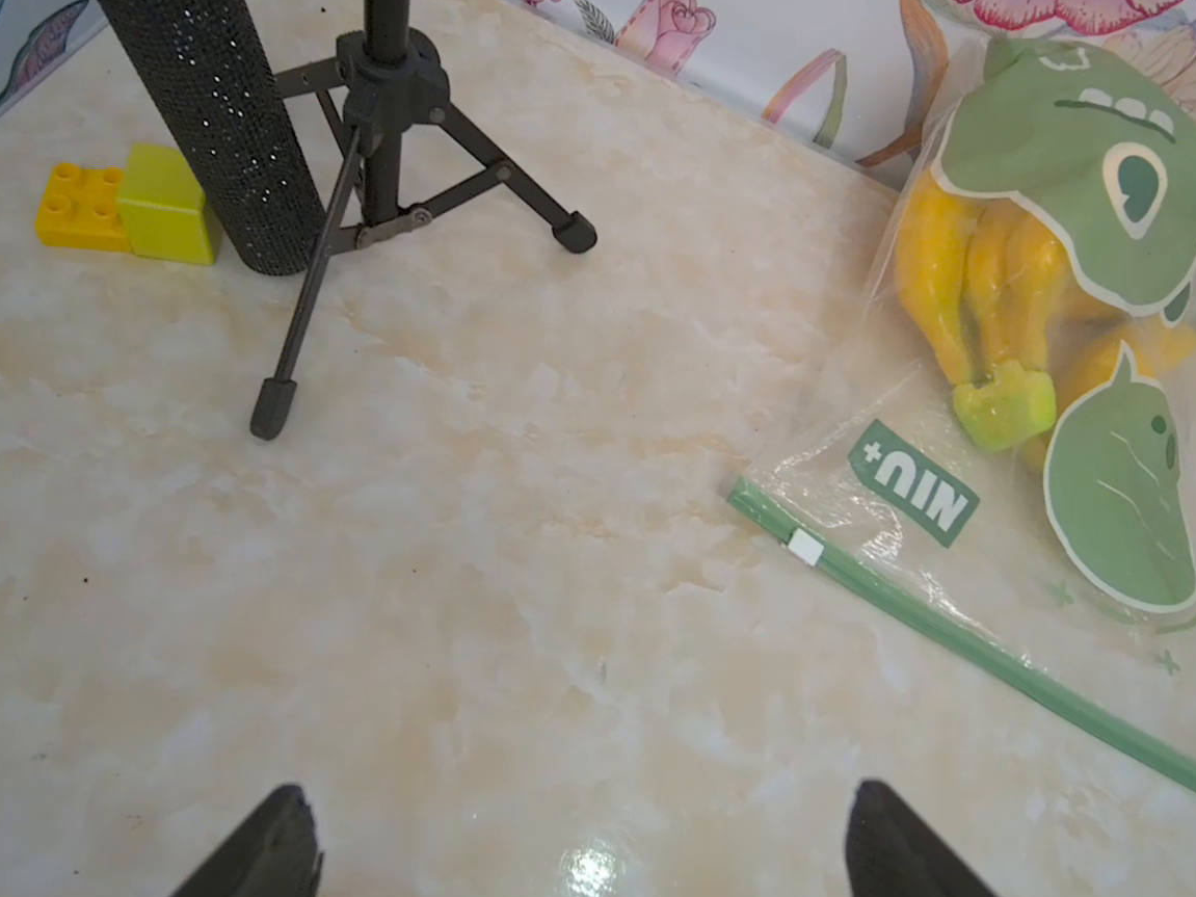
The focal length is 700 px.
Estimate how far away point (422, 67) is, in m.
0.24
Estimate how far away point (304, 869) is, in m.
0.09
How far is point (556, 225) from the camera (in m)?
0.33
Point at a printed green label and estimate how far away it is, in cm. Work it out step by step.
Position in the image: (888, 465)
Opposite edges: (857, 441), (965, 523)
Apparent span = sqrt((965 - 857)^2 + (523 - 441)^2) = 136 px
Real span ≈ 6.0 cm
Distance from the camera = focal length * real span / apparent span = 700 * 6.0 / 136 = 30.9 cm
